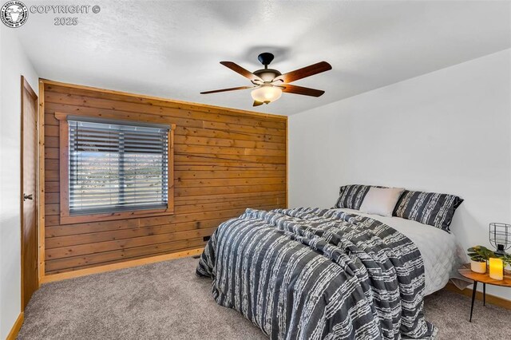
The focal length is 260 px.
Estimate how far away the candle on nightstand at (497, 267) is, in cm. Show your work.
Edges: (496, 257), (496, 280)
Actual span ≈ 19.0 cm
Apparent span = 280 - 257 = 23 px
Distance from the camera = focal length * actual span / apparent span = 260 * 19.0 / 23 = 214.8 cm
